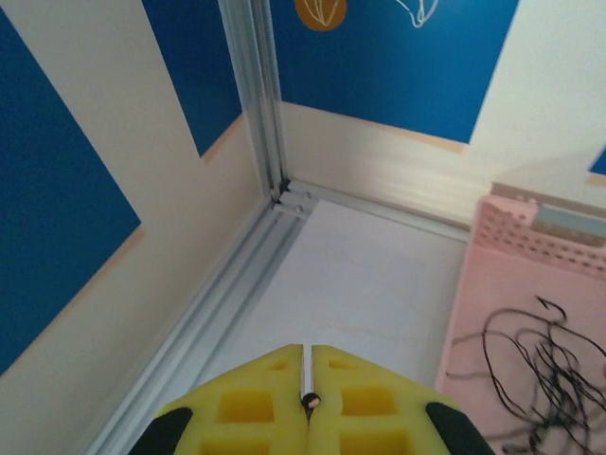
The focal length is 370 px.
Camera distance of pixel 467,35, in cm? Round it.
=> About 35 cm
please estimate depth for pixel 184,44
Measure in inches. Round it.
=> About 14 in
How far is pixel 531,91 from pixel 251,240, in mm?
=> About 385 mm
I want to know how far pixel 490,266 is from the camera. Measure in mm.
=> About 468 mm
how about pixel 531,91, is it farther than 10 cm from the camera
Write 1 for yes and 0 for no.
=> 1
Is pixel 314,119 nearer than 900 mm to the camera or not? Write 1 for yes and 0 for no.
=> 1
